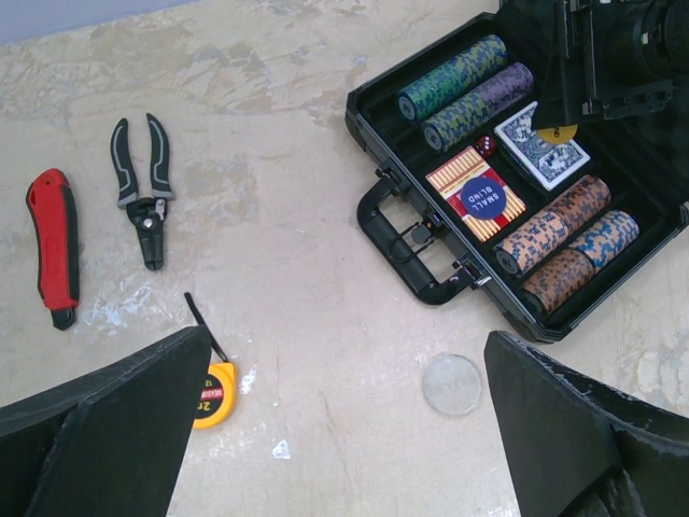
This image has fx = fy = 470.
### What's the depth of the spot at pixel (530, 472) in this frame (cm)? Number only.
10.5

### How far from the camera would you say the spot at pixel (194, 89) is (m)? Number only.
0.538

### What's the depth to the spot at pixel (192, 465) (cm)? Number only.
42.5

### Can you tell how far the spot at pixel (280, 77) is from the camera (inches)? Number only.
21.5

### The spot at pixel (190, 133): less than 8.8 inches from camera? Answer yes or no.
No.

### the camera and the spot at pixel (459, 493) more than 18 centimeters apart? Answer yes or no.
Yes.

